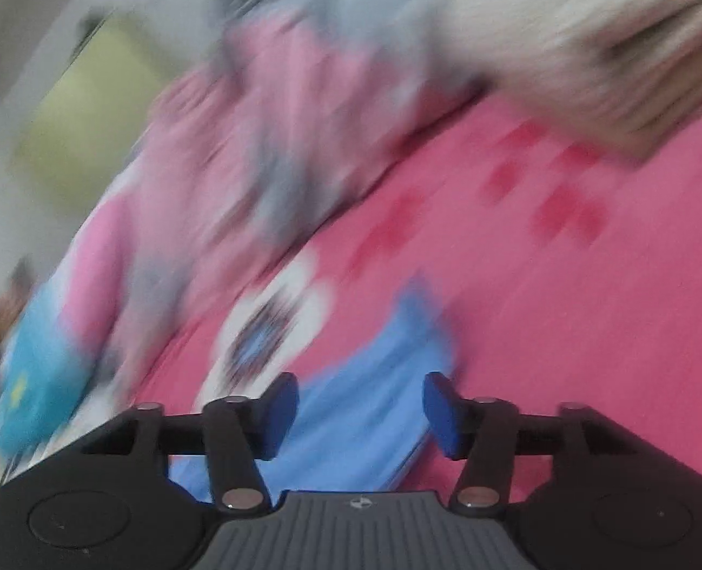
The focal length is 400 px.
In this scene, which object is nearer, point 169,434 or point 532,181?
point 169,434

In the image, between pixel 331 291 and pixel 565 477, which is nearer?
pixel 565 477

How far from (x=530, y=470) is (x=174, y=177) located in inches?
28.64

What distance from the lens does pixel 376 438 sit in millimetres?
210

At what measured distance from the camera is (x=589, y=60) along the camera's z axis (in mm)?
191

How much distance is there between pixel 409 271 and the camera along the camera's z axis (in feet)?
1.130

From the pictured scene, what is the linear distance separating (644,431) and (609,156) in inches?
8.33

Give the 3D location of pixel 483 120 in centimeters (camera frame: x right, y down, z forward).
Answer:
(15.3, -19.0, 42.2)

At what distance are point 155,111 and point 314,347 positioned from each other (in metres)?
0.621

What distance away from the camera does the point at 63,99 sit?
169.9cm

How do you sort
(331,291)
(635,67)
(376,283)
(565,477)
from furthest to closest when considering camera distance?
1. (331,291)
2. (376,283)
3. (635,67)
4. (565,477)

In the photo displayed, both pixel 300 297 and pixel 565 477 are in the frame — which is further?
pixel 300 297

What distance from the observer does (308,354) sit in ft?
1.218

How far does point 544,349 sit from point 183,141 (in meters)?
0.709

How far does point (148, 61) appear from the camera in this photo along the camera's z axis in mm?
1775

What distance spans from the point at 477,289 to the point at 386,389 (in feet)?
0.321

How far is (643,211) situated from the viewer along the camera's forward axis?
19.9 centimetres

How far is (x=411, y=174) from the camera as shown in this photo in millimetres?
458

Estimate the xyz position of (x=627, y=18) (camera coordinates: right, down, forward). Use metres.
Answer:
(0.177, -0.173, 0.170)

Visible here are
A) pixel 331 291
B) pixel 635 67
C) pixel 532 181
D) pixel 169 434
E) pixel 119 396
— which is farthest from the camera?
pixel 119 396

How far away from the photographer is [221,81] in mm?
644

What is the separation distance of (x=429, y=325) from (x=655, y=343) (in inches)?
5.88

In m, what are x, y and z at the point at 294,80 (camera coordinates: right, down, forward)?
(-0.078, -0.277, 0.496)
